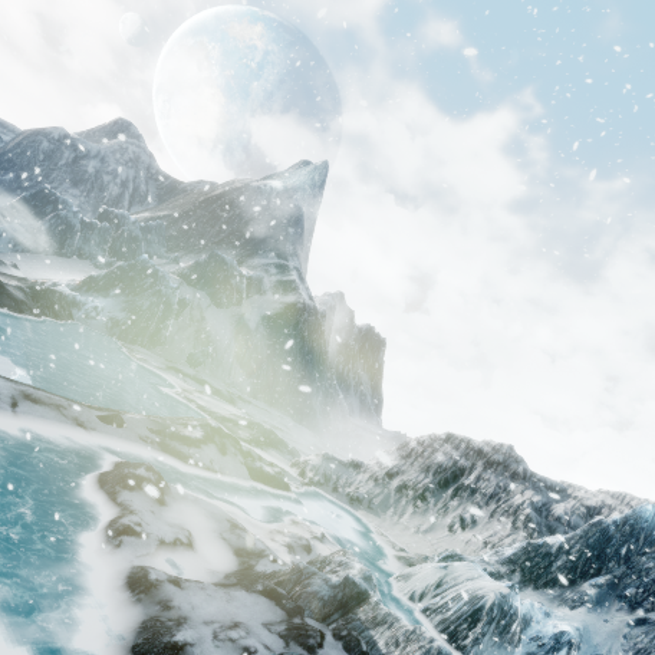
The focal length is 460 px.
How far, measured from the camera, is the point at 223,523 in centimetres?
862

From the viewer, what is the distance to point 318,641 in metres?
5.21

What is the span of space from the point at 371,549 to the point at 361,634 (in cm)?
841

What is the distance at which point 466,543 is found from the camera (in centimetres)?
1624

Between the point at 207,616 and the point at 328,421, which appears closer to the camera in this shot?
the point at 207,616

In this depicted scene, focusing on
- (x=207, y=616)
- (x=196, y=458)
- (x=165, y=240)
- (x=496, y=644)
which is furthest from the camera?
(x=165, y=240)

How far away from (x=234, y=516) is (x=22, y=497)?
167 inches

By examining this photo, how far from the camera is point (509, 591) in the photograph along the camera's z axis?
10024 mm

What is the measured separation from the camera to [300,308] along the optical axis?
144 feet

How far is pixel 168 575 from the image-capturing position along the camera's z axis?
556 cm

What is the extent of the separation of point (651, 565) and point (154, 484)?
14204 millimetres

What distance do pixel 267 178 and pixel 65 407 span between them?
64.0 meters

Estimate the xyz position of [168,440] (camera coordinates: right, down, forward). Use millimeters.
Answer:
(-4150, 2956, 11629)

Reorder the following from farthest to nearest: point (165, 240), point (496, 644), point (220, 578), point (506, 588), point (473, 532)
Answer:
point (165, 240) → point (473, 532) → point (506, 588) → point (496, 644) → point (220, 578)

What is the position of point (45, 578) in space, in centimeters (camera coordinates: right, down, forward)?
(-331, 294, 507)

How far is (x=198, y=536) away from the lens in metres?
7.68

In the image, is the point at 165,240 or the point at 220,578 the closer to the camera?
the point at 220,578

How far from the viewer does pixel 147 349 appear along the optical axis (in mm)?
31437

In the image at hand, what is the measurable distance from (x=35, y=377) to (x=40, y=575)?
910 centimetres

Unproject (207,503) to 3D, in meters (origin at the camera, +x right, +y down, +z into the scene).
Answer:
(-2.52, 3.69, 9.27)

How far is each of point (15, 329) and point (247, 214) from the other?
45433 mm

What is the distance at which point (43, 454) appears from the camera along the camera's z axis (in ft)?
26.2

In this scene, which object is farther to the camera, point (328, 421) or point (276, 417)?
point (328, 421)
